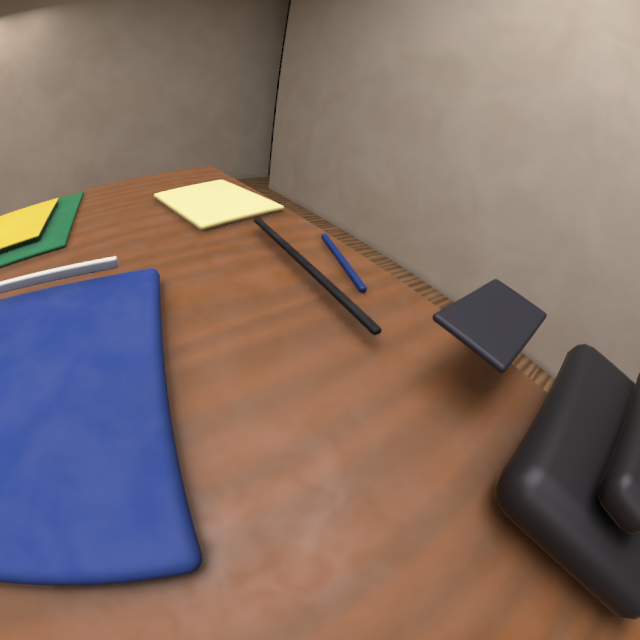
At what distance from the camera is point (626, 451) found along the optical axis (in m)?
0.139

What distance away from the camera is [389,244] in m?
2.122

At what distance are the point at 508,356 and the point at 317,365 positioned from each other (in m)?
0.171

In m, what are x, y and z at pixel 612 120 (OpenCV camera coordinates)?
(1.293, -0.882, 0.761)

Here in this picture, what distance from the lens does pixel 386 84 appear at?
1.628 meters

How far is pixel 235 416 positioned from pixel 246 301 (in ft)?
0.496

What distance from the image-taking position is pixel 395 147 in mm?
1789

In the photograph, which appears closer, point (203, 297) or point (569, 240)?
point (203, 297)

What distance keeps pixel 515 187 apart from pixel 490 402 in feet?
4.976

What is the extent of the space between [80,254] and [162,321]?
244mm

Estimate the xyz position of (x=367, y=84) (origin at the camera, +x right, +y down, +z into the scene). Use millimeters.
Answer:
(325, -1611, 1734)

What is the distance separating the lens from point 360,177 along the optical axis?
211.2 cm

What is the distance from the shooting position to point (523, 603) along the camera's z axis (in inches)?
5.01

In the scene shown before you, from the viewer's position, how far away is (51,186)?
1971 mm

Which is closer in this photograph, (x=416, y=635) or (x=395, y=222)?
(x=416, y=635)

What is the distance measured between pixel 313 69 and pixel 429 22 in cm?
112.5

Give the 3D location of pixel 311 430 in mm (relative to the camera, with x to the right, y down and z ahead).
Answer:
(-7, 86, 237)

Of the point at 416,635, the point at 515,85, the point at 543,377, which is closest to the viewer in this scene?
the point at 416,635

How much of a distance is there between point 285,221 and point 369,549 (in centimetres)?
50.7

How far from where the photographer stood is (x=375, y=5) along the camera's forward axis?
4.478 feet

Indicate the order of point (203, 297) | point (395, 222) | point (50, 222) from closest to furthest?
point (203, 297) < point (50, 222) < point (395, 222)

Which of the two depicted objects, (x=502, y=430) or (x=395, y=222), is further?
(x=395, y=222)

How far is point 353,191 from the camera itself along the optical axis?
2214 millimetres
